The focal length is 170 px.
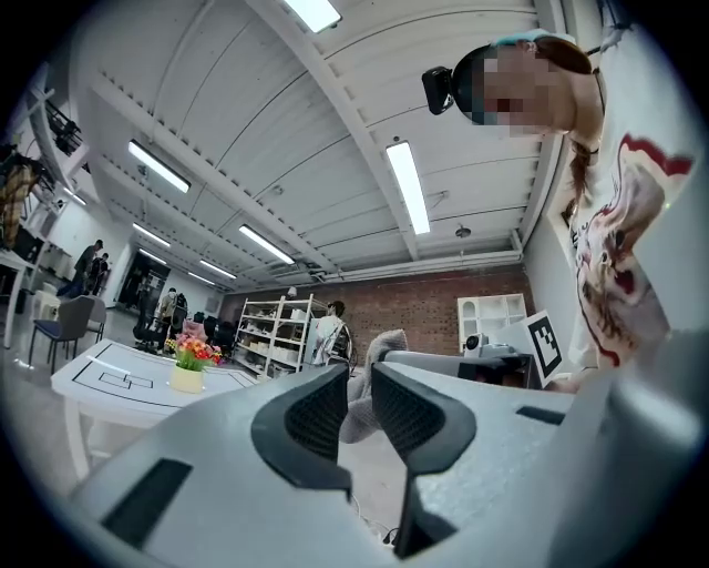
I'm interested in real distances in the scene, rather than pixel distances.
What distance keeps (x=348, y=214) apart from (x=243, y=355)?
4.825 metres

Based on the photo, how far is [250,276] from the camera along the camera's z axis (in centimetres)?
554.1

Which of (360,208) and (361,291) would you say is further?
(361,291)

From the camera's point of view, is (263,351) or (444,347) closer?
(444,347)

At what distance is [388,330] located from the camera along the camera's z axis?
10.092 feet

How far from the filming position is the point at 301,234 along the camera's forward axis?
123.66 inches

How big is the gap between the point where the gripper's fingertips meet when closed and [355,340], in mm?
3399

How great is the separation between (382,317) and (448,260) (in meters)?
1.609

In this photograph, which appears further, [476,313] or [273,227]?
[273,227]

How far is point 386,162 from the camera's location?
5.444ft

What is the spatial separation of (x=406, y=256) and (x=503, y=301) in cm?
196.7

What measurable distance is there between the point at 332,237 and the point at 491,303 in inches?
116.99

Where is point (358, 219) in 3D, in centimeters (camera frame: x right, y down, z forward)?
(2.7, -101.3, 259.3)

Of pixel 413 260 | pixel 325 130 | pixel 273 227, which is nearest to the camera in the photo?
pixel 325 130

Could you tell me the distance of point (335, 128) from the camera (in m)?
1.340

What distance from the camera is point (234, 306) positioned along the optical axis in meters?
5.530

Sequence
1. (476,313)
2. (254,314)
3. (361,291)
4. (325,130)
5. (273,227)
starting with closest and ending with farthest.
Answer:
(325,130) < (476,313) < (273,227) < (361,291) < (254,314)

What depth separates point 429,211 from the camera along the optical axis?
87.06 inches

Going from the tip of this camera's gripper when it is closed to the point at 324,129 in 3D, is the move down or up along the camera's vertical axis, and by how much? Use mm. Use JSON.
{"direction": "up", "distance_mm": 1630}

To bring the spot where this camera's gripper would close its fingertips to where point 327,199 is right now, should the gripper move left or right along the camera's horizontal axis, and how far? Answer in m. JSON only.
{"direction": "left", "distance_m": 0.434}

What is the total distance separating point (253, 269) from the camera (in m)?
4.710

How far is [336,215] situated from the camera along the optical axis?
8.433ft

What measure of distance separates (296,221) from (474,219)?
291.3 cm

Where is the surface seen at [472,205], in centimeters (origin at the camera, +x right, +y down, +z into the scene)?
(160.6, -106.1, 194.1)

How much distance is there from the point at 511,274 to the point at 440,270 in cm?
130.2

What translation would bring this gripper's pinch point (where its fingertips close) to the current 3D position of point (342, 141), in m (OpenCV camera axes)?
(-0.155, -1.554, 1.367)

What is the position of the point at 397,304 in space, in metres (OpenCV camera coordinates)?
(0.788, 0.435, 3.196)
